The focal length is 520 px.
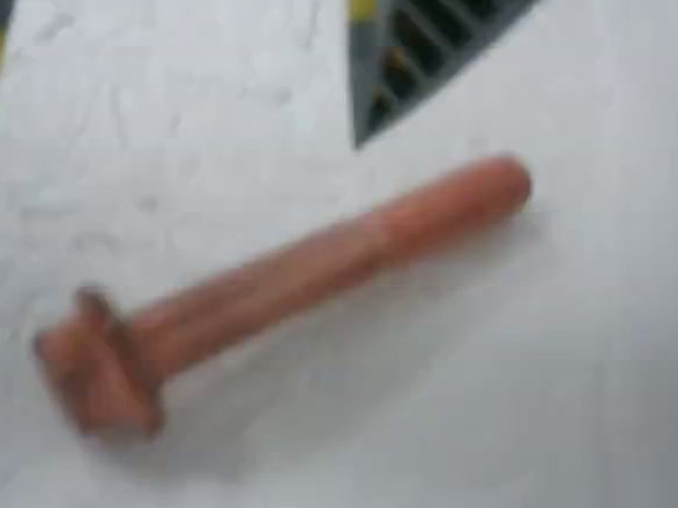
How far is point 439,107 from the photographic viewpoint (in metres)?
0.142

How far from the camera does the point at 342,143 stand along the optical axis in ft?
0.488

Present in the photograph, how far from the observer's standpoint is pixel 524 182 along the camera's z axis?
0.139 metres

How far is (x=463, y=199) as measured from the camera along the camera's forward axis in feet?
0.455

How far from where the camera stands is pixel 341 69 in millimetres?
140

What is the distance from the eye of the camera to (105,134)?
0.153 metres

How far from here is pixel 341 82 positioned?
5.56 inches

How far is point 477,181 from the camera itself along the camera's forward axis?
139mm
